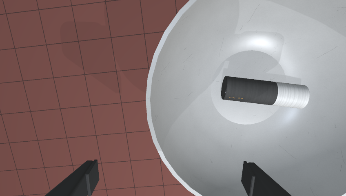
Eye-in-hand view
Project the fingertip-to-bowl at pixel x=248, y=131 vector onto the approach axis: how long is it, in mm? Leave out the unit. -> 83
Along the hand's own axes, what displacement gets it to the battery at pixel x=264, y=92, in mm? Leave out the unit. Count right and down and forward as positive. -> (79, -30, 64)
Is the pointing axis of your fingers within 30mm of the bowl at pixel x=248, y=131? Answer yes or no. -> No
